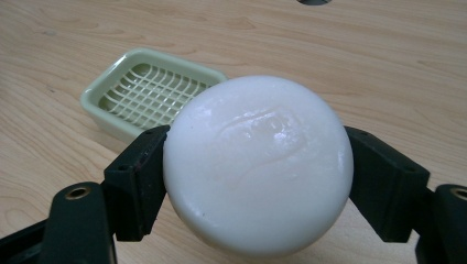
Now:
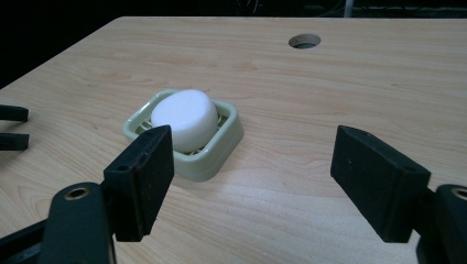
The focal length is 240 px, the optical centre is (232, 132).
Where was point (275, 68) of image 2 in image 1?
[278, 29]
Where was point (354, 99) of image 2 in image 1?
[371, 77]
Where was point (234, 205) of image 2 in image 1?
hidden
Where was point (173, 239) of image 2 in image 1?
[145, 244]
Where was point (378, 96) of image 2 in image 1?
[400, 75]
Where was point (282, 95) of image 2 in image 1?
[285, 64]
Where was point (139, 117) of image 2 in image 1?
[103, 83]
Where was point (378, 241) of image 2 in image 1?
[392, 263]
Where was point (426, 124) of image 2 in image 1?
[457, 117]
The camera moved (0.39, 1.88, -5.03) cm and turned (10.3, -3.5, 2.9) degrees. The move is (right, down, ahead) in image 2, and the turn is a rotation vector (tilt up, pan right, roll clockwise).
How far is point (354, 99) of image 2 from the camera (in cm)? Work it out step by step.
Match in image 1: (371, 77)
Lens distortion: small
With the camera's turn undone = (371, 77) rotated by (-10.3, 3.5, -2.9) degrees = (385, 113)
Shift in x = 385 − 354 = 31 px
Pixels from centre = 385 − 232 = 153 px
Depth = (focal length × move right − pixels from centre × move ahead) ÷ shift = (240 × 0.39 − 153 × (-5.03)) ÷ 31 = (93.6 − (-769.59)) ÷ 31 = 863.19 ÷ 31 = 27.8 cm
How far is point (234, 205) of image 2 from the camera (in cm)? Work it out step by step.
Match in image 1: hidden, so can't triangulate
Depth by eye ≈ 21.2 cm
